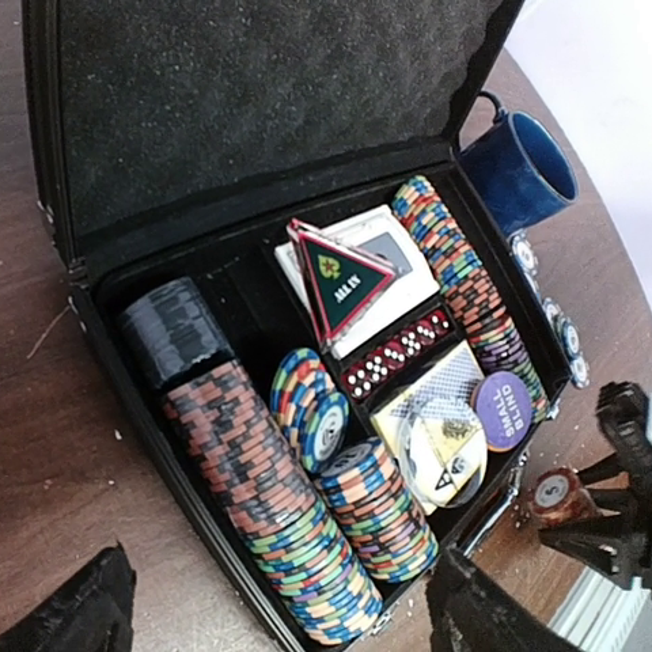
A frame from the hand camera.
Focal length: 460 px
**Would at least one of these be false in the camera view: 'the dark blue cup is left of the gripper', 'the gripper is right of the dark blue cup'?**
yes

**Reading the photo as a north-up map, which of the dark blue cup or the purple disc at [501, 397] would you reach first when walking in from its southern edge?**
the purple disc

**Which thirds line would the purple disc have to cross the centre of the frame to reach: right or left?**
left

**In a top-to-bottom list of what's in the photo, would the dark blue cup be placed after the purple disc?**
no

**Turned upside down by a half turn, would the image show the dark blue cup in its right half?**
no

